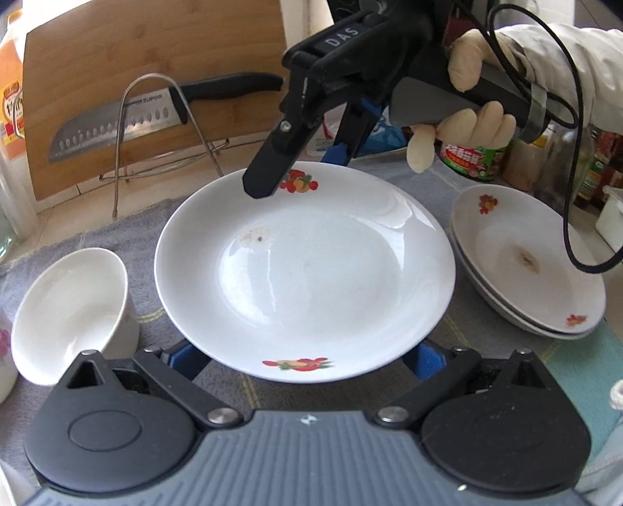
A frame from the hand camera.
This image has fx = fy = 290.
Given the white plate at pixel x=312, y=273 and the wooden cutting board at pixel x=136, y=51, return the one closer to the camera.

The white plate

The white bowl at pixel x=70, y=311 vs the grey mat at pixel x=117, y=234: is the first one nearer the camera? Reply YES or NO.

YES

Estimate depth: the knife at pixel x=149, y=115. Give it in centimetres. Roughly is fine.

25 cm

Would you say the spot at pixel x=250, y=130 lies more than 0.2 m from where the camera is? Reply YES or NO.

YES

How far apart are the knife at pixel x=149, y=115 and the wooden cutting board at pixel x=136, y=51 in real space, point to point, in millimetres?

87 mm

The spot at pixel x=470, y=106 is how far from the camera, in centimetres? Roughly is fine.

15 cm

